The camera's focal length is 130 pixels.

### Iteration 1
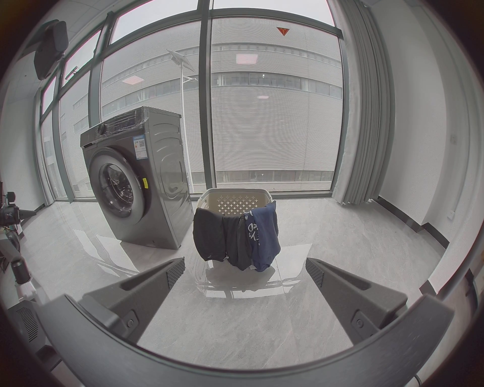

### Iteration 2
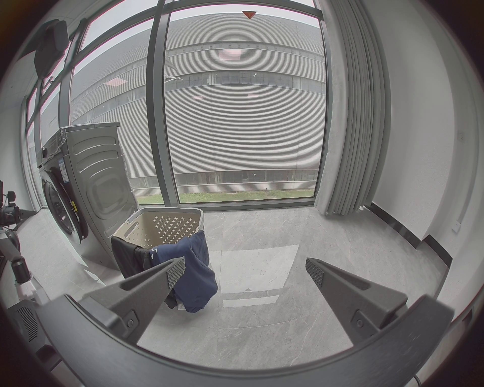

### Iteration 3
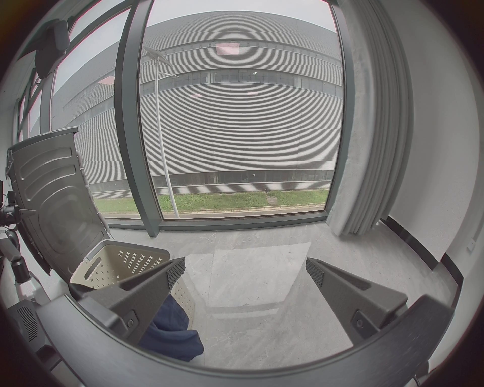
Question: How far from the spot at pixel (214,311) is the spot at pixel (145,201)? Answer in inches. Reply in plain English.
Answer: Around 30.4 inches, point to point.

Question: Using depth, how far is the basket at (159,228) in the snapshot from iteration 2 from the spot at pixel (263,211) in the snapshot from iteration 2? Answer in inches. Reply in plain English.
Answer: roughly 33.9 inches

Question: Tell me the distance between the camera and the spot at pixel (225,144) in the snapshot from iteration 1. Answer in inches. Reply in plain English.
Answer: The spot at pixel (225,144) in the snapshot from iteration 1 sits about 48.6 inches away.

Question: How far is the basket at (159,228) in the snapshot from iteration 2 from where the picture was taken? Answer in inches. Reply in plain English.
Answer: Roughly 25.0 inches from the viewpoint.

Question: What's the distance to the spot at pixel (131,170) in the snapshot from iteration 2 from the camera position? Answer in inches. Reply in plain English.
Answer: Roughly 40.4 inches.

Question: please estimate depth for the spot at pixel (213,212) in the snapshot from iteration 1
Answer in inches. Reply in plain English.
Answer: I'd say 22.7 inches.

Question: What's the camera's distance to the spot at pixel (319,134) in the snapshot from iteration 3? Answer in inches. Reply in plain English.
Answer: Depth: 31.3 inches.

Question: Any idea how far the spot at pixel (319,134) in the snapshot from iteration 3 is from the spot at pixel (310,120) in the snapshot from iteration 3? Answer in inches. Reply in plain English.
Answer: It's about 4.9 inches.

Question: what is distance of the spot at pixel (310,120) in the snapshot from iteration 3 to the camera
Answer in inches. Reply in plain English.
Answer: Close to 29.5 inches.

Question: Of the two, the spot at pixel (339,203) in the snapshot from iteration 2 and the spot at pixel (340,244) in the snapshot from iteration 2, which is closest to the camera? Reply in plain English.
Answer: The spot at pixel (340,244) in the snapshot from iteration 2 is closer to the camera.

